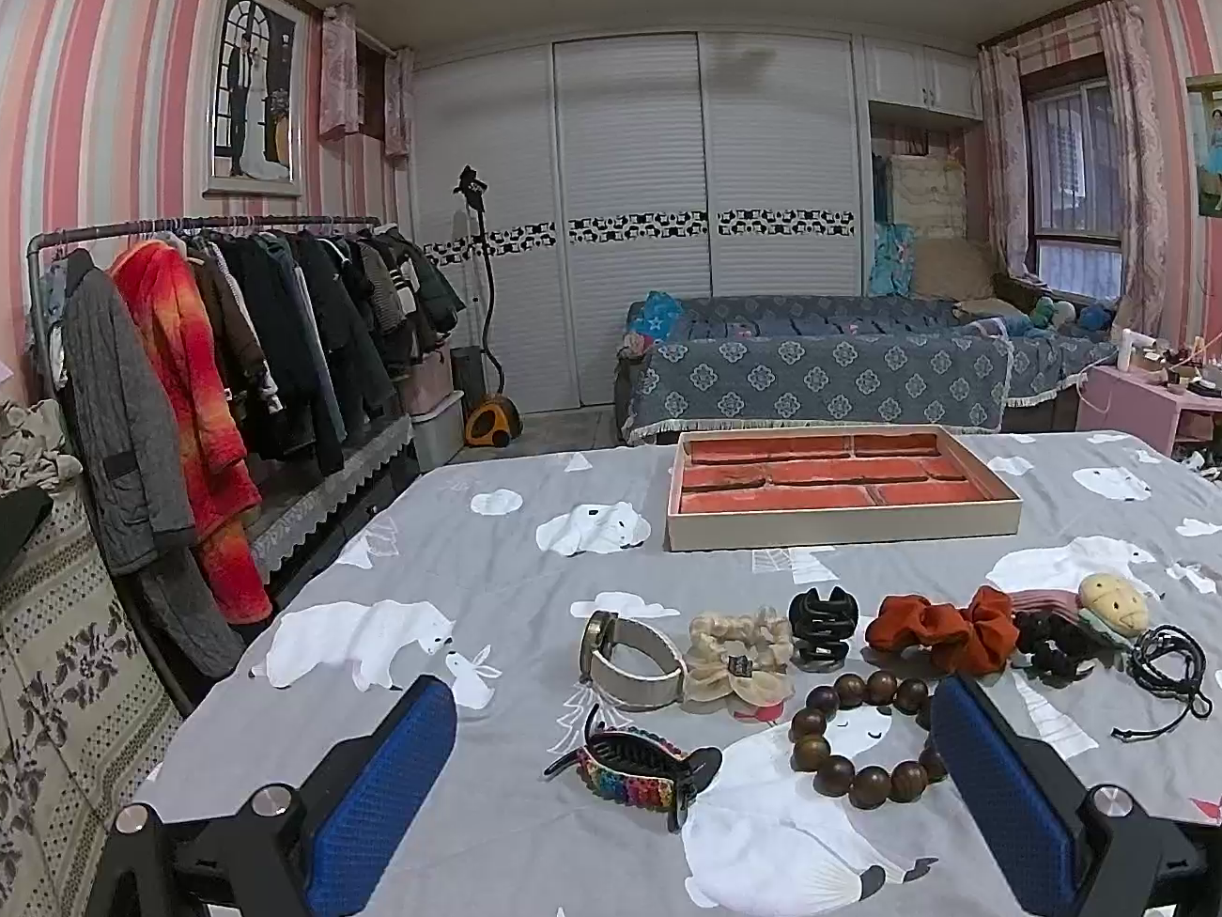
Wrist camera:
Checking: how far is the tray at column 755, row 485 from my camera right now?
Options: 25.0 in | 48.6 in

25.0 in

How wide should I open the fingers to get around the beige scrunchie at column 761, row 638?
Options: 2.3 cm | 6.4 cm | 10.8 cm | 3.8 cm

6.4 cm

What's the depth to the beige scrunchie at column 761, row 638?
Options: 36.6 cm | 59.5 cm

36.6 cm

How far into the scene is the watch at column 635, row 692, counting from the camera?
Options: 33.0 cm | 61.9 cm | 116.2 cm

33.0 cm

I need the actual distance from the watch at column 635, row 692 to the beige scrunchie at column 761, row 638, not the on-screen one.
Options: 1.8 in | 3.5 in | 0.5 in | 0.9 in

3.5 in

